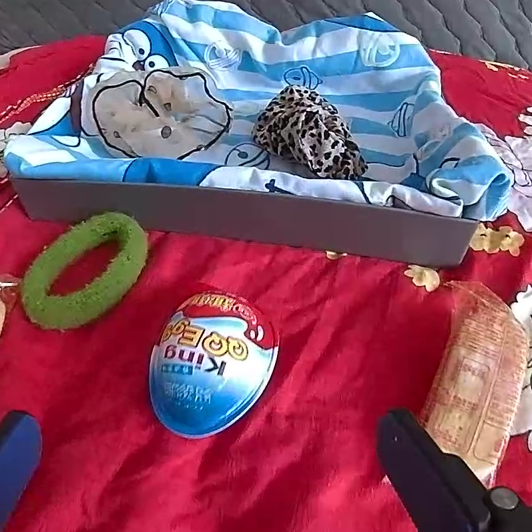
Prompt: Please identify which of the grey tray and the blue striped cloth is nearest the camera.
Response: The closer one is the grey tray.

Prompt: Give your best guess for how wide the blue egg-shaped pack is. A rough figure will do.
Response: Just about 2 inches.

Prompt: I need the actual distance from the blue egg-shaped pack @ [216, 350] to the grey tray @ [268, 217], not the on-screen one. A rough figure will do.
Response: Close to 4 inches.

